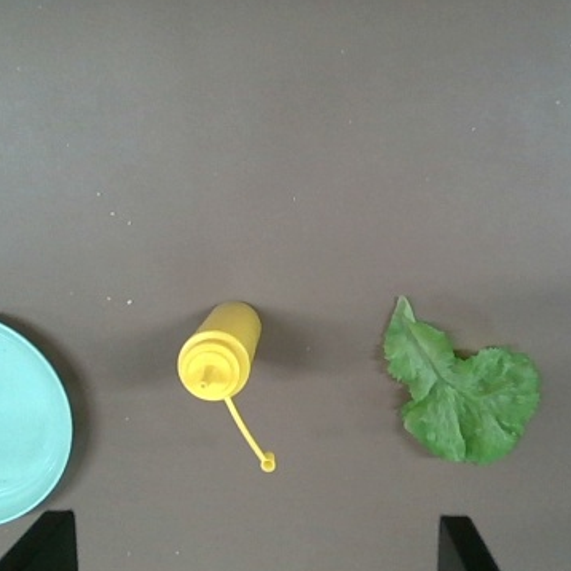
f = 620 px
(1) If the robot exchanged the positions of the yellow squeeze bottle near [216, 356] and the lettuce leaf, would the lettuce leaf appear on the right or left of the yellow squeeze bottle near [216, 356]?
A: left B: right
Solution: A: left
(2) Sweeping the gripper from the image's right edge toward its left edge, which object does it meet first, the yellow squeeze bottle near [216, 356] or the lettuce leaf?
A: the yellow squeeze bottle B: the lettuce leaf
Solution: B: the lettuce leaf
